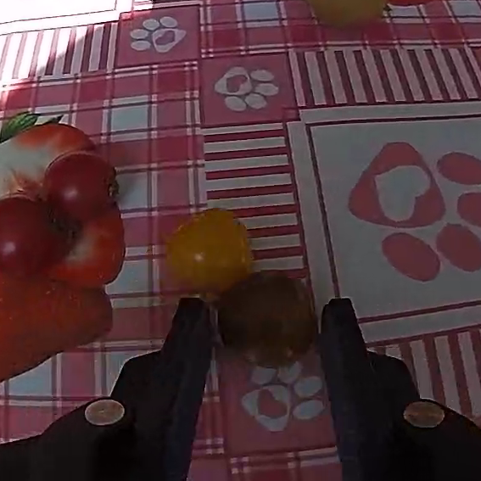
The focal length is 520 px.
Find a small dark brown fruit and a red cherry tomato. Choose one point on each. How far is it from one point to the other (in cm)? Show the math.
Small dark brown fruit: at (267, 321), depth: about 11.4 cm
Red cherry tomato: at (79, 184), depth: about 12.8 cm
Difference in the image plane: about 5.7 cm
Depth difference = 12.8 - 11.4 = 1.4 cm
Total distance = sqrt(difference in the image plane^2 + depth difference^2) = sqrt(5.7^2 + 1.4^2) = 5.9 cm
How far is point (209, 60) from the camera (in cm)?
16.9
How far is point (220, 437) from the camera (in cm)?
11.2
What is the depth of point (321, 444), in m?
0.111
